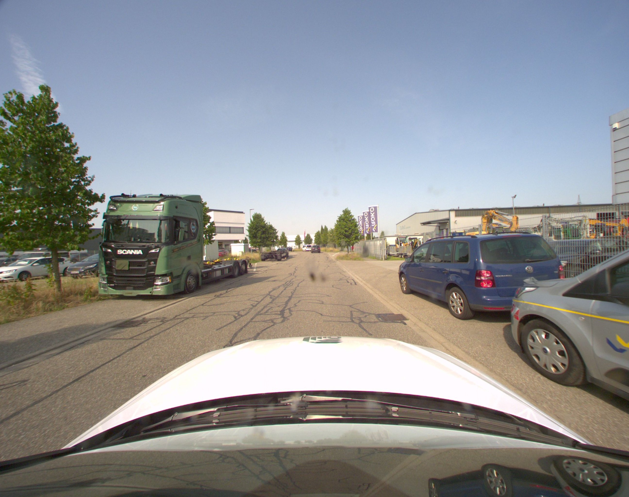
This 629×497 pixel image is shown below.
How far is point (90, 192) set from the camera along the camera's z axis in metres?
8.00

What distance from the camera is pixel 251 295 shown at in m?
8.10

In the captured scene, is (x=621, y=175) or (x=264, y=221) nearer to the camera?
(x=621, y=175)

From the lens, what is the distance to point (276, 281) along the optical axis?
36.5 ft

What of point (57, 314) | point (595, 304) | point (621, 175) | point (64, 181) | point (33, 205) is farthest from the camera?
point (621, 175)

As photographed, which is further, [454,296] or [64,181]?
[64,181]

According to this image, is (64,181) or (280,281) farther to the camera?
(280,281)

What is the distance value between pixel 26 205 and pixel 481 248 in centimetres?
1158

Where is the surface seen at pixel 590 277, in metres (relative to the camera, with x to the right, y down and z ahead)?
(2.45, 0.27, 2.12)

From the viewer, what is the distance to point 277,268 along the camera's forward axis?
1904 centimetres

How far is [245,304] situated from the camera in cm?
678

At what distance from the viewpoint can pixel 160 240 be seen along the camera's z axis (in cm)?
778

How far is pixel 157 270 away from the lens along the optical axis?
25.0 feet

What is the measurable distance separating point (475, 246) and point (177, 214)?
8783 millimetres

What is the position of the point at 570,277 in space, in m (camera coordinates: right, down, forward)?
(2.48, 0.30, 2.33)

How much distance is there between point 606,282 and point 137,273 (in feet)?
33.2

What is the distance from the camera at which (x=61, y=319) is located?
5.70 meters

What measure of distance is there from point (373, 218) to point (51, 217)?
25122mm

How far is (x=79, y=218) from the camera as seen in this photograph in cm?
748

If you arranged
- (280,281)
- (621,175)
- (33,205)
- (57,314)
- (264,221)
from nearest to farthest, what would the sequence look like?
1. (57,314)
2. (33,205)
3. (280,281)
4. (621,175)
5. (264,221)

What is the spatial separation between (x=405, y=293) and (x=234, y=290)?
6312 mm

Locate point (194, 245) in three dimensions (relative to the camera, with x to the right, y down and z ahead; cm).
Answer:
(-488, -7, 925)

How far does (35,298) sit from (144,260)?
270 cm
